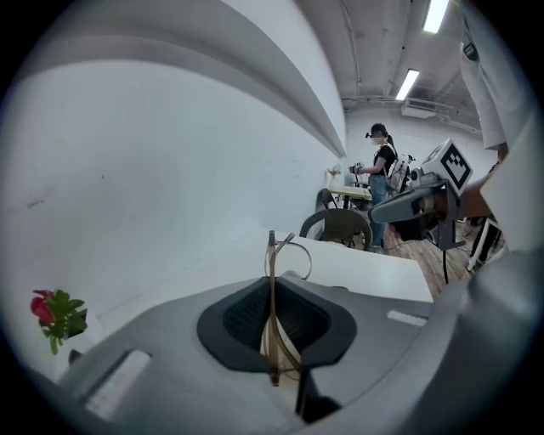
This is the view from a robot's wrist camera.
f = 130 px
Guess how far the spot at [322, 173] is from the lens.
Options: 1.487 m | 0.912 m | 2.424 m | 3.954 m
1.487 m
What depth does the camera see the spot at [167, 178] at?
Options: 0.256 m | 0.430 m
0.256 m
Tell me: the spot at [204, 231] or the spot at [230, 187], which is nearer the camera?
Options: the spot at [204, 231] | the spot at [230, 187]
the spot at [204, 231]
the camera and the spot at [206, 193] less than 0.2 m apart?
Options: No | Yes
No
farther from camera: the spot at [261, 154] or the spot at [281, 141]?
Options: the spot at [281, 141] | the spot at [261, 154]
the spot at [281, 141]
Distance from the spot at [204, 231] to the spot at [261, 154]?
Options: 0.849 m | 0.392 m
0.392 m
